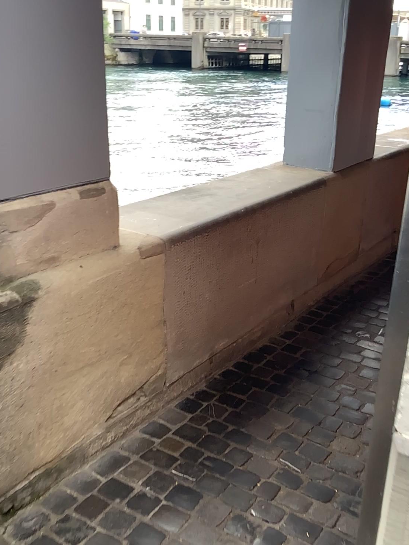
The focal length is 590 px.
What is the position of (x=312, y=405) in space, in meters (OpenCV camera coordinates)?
(0.43, 0.53, 2.32)

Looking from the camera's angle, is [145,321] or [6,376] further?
[145,321]

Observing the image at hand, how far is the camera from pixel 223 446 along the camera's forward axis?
6.78 ft

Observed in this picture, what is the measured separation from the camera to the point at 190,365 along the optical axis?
7.91 ft

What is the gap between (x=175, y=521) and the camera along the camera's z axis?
1.72 metres

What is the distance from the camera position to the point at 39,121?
5.44 feet

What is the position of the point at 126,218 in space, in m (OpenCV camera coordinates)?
(-0.30, -0.20, 2.25)

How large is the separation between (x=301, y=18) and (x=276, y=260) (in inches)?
48.4

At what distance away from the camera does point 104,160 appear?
187 centimetres

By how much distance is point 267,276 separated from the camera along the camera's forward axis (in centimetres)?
277

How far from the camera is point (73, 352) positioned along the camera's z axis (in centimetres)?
184

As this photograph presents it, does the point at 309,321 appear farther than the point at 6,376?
Yes

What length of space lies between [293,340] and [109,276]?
4.08ft

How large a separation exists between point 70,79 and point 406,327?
1.23m

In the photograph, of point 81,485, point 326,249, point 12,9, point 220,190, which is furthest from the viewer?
point 326,249

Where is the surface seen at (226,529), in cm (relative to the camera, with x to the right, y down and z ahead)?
(6, 75, 169)

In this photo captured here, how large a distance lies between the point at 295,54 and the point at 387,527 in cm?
258

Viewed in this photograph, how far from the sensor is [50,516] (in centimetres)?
174

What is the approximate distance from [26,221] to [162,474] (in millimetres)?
913

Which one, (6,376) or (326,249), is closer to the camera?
(6,376)

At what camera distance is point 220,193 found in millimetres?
2672

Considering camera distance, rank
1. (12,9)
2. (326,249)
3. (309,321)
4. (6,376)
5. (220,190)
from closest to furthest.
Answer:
(12,9) → (6,376) → (220,190) → (309,321) → (326,249)

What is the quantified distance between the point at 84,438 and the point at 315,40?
2224mm
